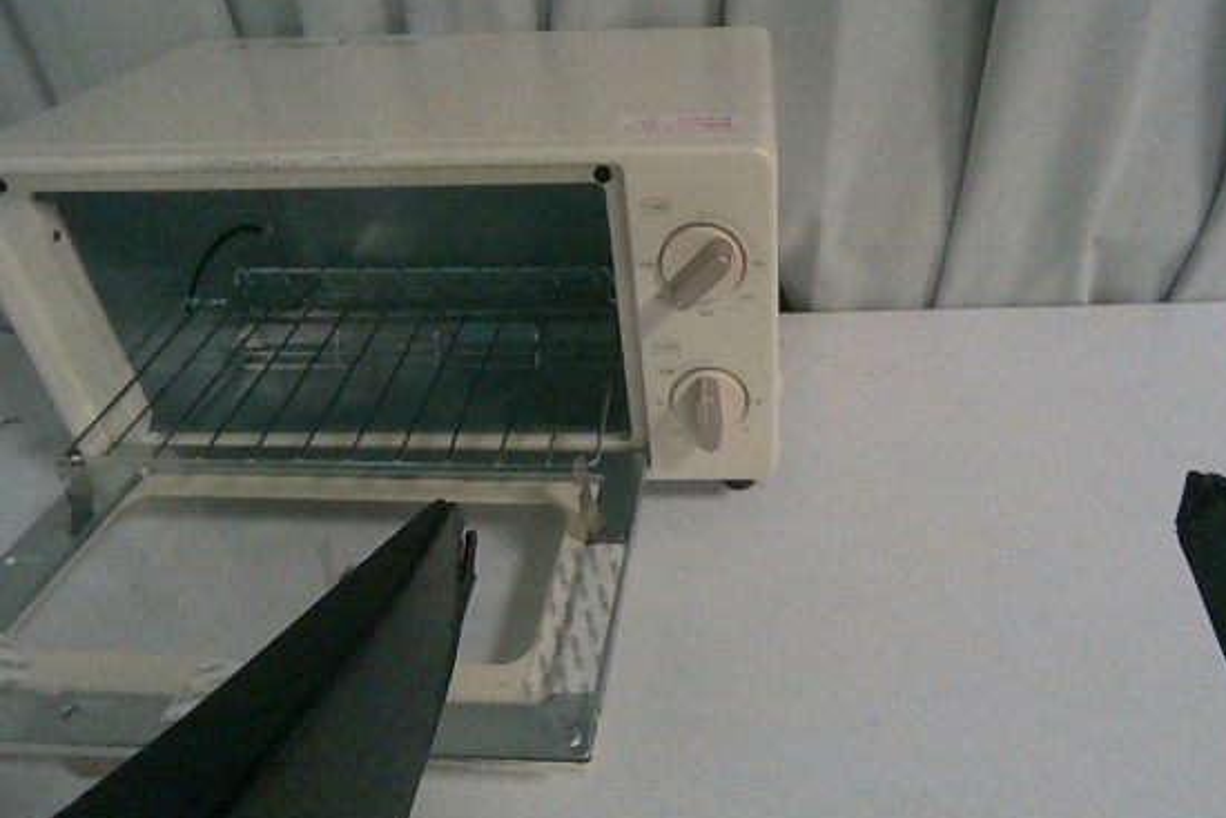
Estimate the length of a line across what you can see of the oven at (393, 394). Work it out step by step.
Actual size ≈ 35.3 cm
Opposite edges: (52, 394), (776, 394)
Size in pixels = 776 - 52 = 724 px
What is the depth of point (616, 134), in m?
0.371
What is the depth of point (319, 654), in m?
0.074
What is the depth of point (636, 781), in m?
0.346
